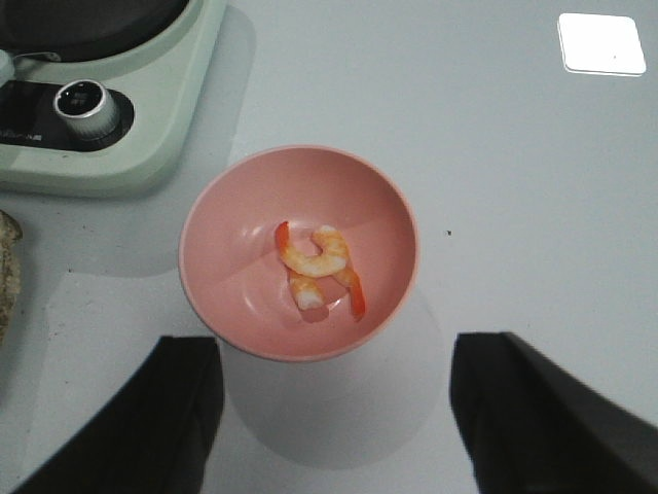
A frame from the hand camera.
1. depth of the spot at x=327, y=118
approx. 402 mm
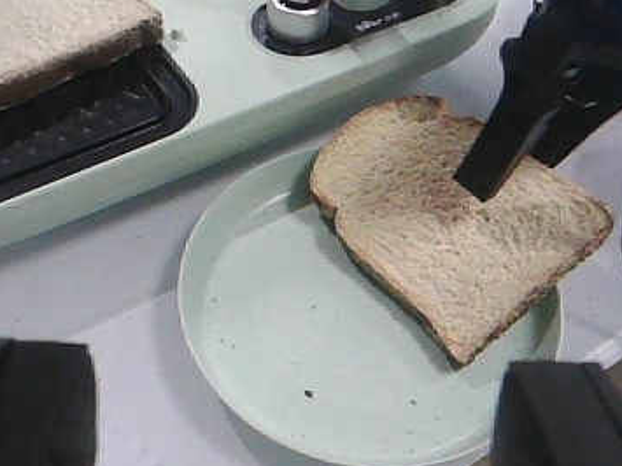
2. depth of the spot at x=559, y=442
approx. 93 mm
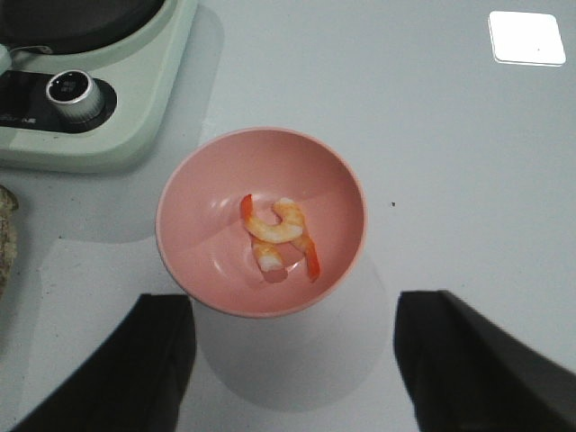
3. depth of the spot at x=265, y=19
approx. 452 mm
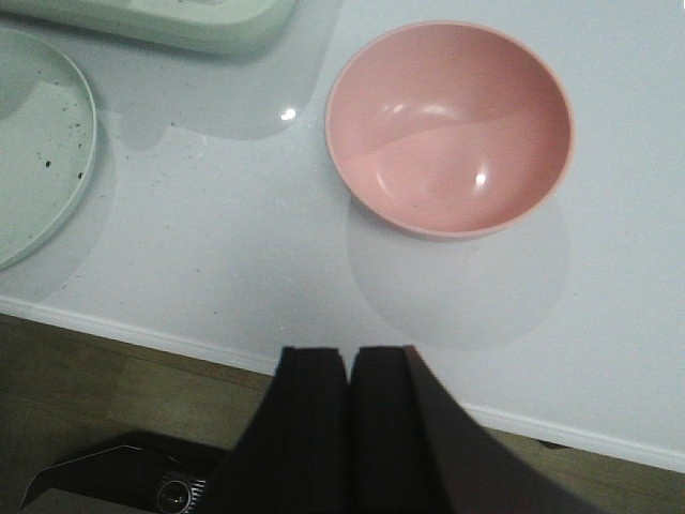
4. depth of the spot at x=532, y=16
approx. 383 mm
